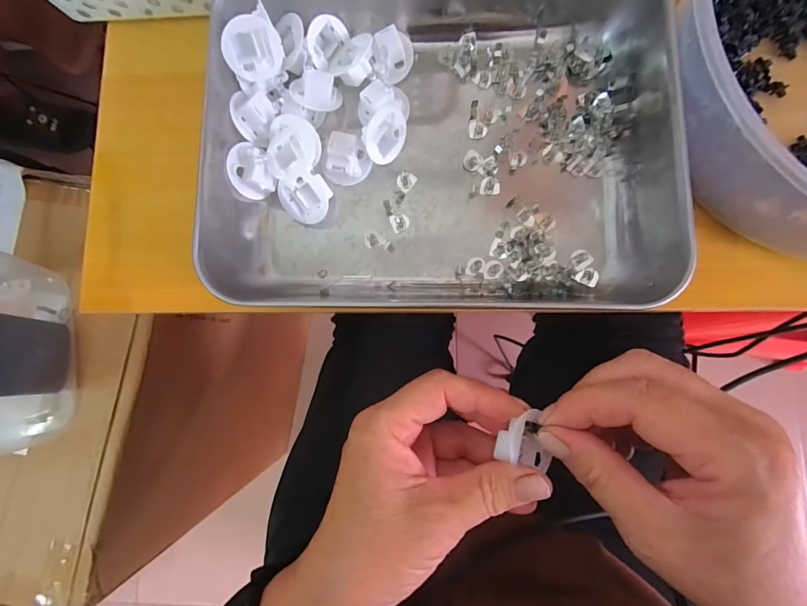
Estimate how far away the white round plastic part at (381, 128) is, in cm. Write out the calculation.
Endpoints: (387, 104), (387, 164)
Physical size: about 3.7 cm
Apparent size = 164 - 104 = 60 px
Focal length: about 380 px
Distance from the camera = focal length * physical size / apparent size = 380 * 3.7 / 60 = 23.4 cm
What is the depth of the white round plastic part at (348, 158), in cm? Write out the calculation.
Endpoints: (347, 133), (347, 186)
Physical size: about 3.3 cm
Apparent size = 186 - 133 = 53 px
Distance from the camera = focal length * physical size / apparent size = 380 * 3.3 / 53 = 23.7 cm
